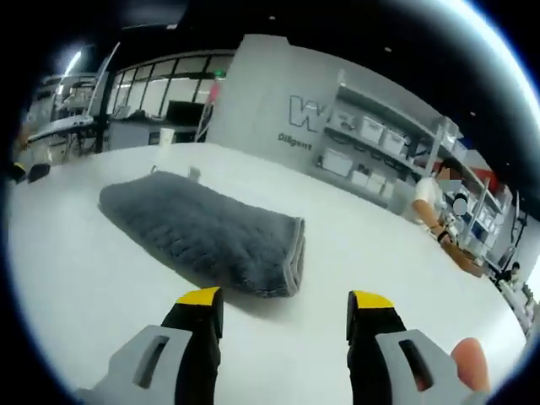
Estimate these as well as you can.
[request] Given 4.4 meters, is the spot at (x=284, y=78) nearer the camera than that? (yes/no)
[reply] yes
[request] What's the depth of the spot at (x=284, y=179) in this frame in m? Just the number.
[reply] 0.743
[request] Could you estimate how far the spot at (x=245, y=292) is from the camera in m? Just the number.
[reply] 0.183
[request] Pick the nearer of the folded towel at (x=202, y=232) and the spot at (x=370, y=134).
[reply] folded towel at (x=202, y=232)
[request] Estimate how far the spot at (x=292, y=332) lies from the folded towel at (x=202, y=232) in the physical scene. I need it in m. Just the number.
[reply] 0.157
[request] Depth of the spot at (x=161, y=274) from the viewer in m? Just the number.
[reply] 0.160
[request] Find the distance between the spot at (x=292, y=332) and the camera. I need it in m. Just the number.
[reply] 0.155
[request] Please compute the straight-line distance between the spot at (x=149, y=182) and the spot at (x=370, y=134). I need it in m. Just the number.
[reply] 2.260
